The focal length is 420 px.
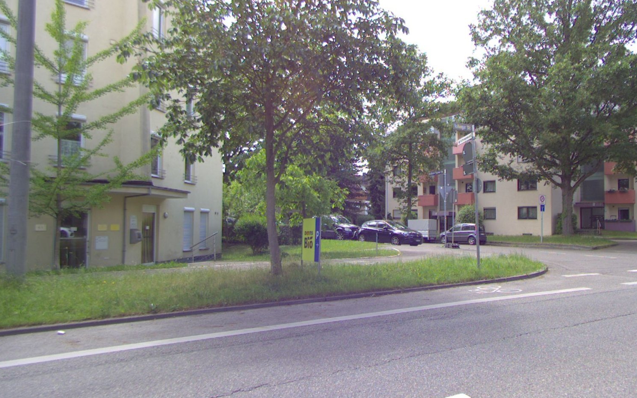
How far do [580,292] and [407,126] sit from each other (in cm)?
2592

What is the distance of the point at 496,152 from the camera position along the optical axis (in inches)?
1653

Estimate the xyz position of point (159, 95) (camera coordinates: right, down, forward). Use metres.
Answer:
(-3.02, -1.91, 8.27)

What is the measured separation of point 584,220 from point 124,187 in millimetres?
41979

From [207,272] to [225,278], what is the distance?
68cm

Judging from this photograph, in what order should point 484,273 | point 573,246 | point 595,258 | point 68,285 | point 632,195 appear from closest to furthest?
point 68,285 → point 484,273 → point 595,258 → point 573,246 → point 632,195

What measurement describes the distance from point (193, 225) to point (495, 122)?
22.5 metres

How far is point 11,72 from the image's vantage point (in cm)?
845

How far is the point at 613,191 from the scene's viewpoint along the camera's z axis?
38011 millimetres

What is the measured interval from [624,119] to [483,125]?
11753 mm

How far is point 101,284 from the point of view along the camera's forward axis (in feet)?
26.4

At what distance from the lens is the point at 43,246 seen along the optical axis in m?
15.3

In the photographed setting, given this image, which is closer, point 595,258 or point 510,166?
point 595,258

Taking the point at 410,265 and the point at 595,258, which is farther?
the point at 595,258

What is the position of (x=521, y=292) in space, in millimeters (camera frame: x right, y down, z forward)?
(4327, 1915, 8634)

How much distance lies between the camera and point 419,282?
9.67m

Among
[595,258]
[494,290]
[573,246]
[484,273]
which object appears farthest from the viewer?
[573,246]

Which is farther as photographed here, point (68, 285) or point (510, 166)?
point (510, 166)

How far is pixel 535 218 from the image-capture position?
38.5m

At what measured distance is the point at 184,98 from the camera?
28.8 ft

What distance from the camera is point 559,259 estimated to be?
15212mm

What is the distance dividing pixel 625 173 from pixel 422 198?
1998 centimetres

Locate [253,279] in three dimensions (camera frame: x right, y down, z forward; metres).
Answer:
(-1.36, 1.63, 8.94)
